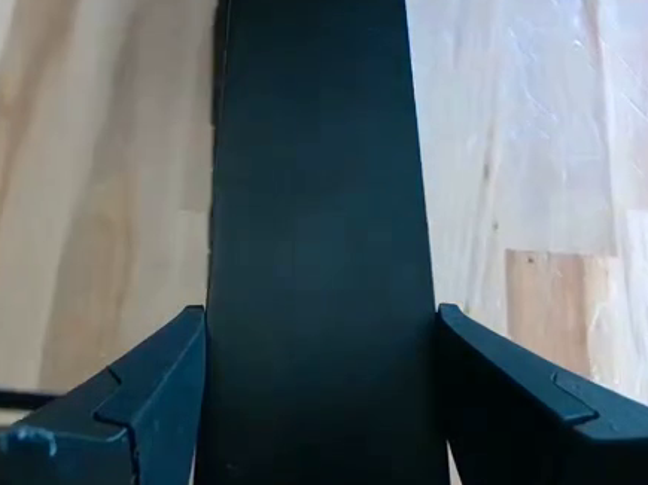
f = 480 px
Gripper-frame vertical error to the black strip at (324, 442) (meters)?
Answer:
Around 0.007 m down, I think.
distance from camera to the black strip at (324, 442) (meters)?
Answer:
0.086 m, roughly.
